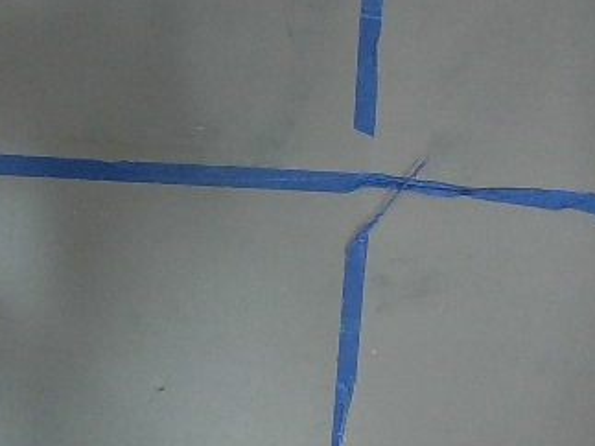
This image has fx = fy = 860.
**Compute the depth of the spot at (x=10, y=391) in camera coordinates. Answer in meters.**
Approximately 0.426 m.

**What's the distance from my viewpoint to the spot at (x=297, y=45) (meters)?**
Approximately 0.394 m.

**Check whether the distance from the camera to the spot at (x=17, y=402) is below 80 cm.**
Yes.

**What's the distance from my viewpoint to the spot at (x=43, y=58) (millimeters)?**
Approximately 395 mm.

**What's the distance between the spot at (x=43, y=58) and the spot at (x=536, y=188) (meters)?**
Approximately 0.238 m.

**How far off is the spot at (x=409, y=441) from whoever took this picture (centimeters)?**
Approximately 43.2 cm.

